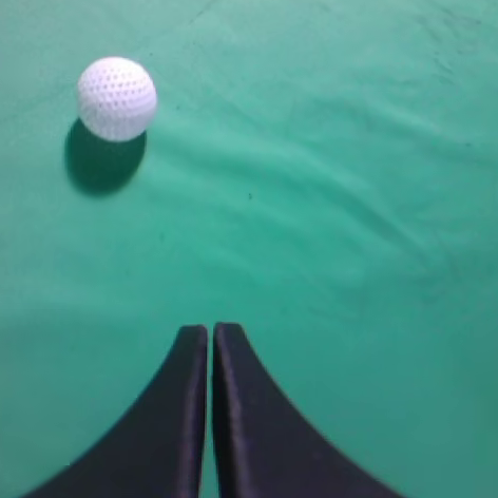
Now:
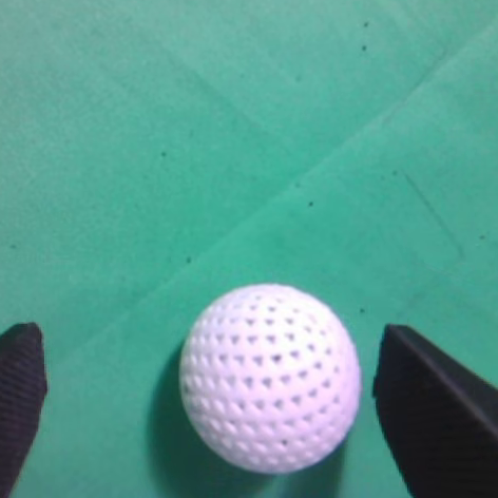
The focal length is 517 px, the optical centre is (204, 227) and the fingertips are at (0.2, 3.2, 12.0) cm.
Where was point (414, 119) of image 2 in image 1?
[206, 24]
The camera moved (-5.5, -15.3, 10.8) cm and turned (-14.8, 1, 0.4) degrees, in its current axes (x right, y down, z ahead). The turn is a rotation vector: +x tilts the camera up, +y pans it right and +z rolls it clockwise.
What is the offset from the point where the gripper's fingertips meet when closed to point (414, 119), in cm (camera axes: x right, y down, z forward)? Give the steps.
Same point in image 1: (206, 24)
Lens distortion: small
With the camera's turn undone = (206, 24) rotated by (14.8, -1, -0.4) degrees = (194, -152)
Shift in y = -152 - 119 = -271 px
Pixels from centre = -152 - 227 = -379 px
Depth = (focal length * move down - pixels from centre * move ahead) / shift = (517 * (-15.3) - (-379) * 10.8) / (-271) = (-7910.1 - (-4093.2)) / (-271) = -3816.9 / (-271) = 14.1 cm
Right of the camera = (x - centre x) * depth / focal length = (414 - 204) * 14.1 / 517 = 5.7 cm
Down from the camera = (y - centre y) * depth / focal length = (119 - 227) * 14.1 / 517 = -2.9 cm
From the fingertips = (right, down, depth) - fingertips = (5.7, -2.9, 14.1) - (0.2, 3.2, 12.0) = (5.5, -6.1, 2.1) cm
Between the fingers? no
